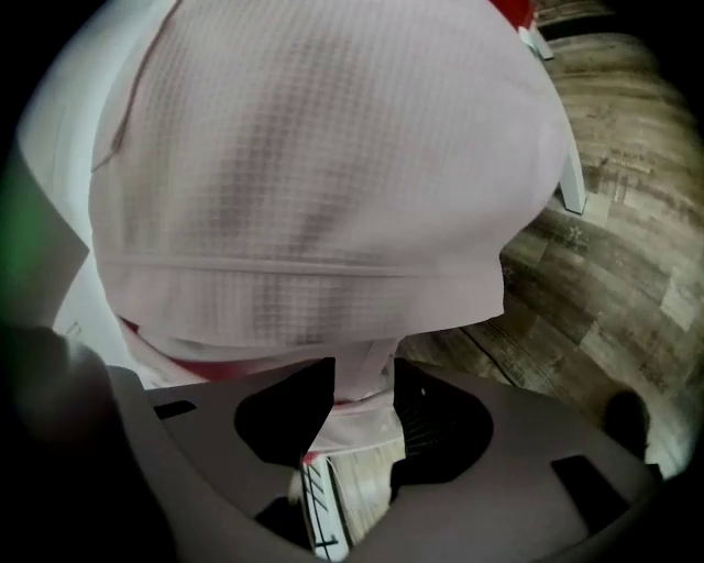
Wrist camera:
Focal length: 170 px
the spot at <469, 389> camera depth: 5.0cm.
3D dist the spot at <469, 389> to the spot at <463, 385>: 0.4cm.
the spot at <463, 385> z distance from camera: 5.4cm.
